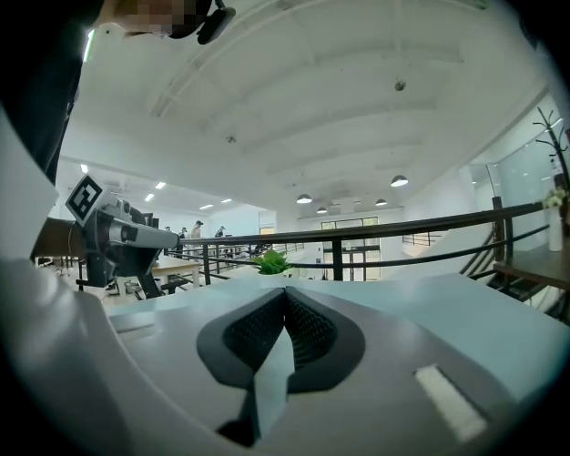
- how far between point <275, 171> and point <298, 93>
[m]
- 3.113 metres
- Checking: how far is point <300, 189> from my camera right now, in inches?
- 246.8 inches
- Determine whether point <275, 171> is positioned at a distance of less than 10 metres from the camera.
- yes
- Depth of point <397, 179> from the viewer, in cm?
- 315.8 centimetres
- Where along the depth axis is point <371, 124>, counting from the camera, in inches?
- 104.7 inches
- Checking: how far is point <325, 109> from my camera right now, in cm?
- 242.2 centimetres
